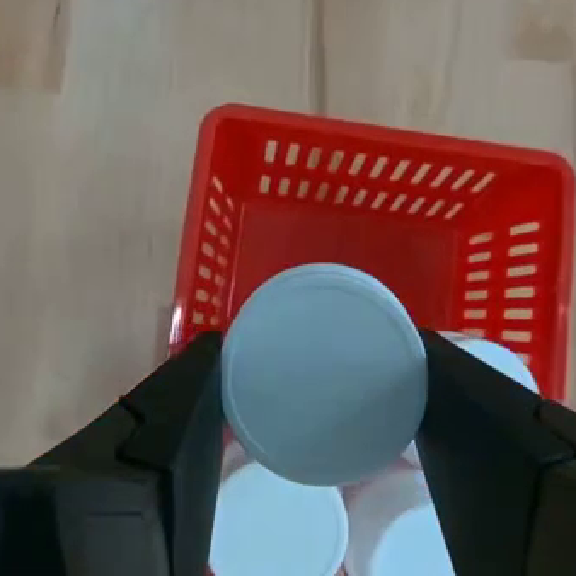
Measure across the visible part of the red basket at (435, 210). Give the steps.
Real size ≈ 11.1 cm
Opposite edges: (185, 225), (569, 273)
Size in pixels = √((569 − 185)² + (273 − 225)²) = 387 px
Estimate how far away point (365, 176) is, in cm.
18.4
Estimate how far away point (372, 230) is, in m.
0.215
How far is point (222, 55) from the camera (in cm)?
22.3
